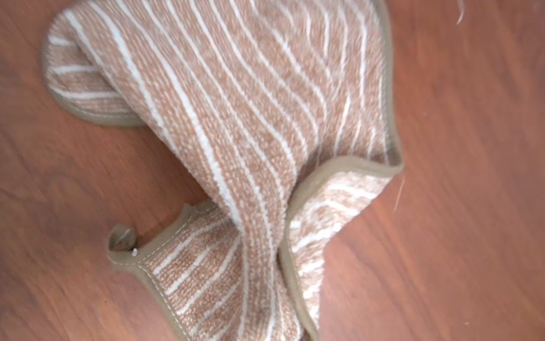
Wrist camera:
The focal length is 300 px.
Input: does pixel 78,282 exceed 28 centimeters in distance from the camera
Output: nope
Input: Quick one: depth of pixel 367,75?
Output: 21.7 centimeters
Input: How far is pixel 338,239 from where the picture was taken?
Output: 20.3 centimeters
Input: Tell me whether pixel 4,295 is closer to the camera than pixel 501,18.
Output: yep
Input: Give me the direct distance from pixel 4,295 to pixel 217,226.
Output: 12.1 centimeters
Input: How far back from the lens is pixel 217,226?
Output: 17.0 centimeters
